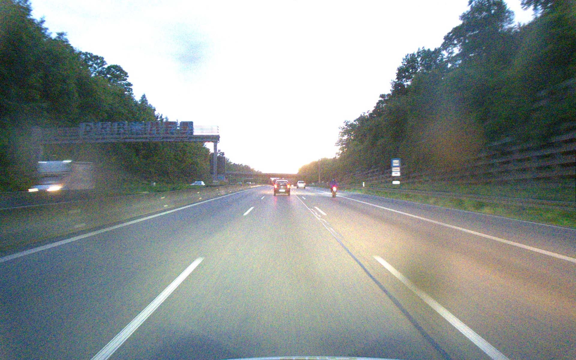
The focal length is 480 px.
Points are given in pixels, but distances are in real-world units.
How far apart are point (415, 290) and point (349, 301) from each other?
113 cm

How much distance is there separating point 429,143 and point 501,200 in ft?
85.1

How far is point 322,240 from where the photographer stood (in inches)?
479

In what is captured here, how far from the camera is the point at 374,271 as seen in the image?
807 centimetres

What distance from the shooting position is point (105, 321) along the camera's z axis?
514cm

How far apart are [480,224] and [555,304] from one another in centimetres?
1094

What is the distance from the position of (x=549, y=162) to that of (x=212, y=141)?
123 ft

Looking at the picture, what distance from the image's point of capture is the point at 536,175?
27.6 meters

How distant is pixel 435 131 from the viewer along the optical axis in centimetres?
4808

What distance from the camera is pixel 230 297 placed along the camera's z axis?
620cm

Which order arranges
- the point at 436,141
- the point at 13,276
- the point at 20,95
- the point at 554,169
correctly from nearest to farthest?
the point at 13,276
the point at 554,169
the point at 436,141
the point at 20,95

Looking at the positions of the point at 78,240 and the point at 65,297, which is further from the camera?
the point at 78,240

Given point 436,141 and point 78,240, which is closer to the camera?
point 78,240

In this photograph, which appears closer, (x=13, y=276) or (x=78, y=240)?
(x=13, y=276)

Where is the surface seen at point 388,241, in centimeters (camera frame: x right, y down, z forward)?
(232, 150, 1178)

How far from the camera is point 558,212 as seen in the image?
62.0 ft

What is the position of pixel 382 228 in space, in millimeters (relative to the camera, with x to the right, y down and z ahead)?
(2803, 1515, 15035)

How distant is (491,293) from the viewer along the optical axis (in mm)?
6513

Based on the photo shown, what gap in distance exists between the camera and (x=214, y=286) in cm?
690

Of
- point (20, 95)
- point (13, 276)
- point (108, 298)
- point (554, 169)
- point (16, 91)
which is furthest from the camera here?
point (20, 95)

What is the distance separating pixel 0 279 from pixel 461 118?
130ft

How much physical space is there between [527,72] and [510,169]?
5842mm

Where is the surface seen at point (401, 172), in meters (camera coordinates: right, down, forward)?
(13.28, -0.51, 59.27)
